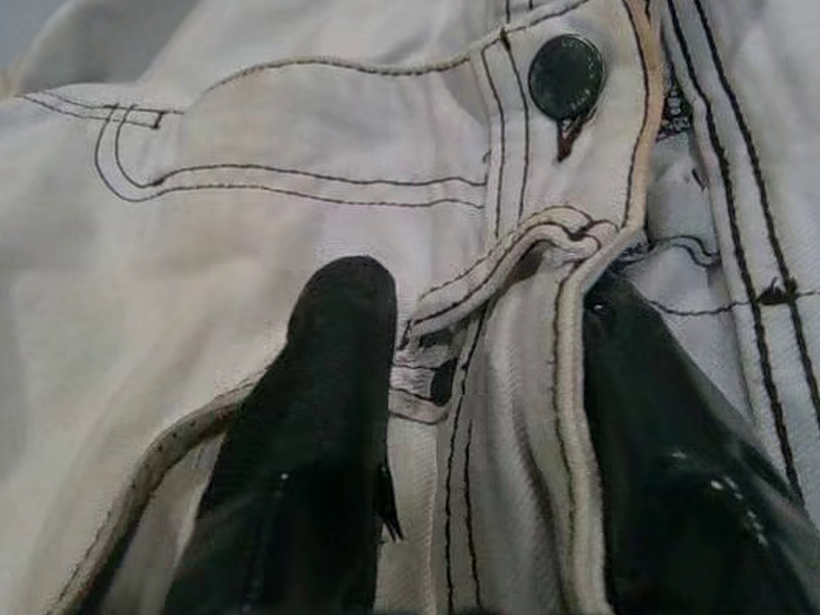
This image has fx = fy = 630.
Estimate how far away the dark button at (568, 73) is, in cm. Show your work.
Real size: about 1.4 cm
Edges: (547, 116), (585, 39)
Apparent size = sqrt((585 - 547)^2 + (116 - 39)^2) = 86 px
Distance from the camera = focal length * real size / apparent size = 630 * 1.4 / 86 = 10.3 cm
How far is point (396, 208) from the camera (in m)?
0.123
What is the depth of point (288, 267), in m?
0.122
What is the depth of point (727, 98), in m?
0.101
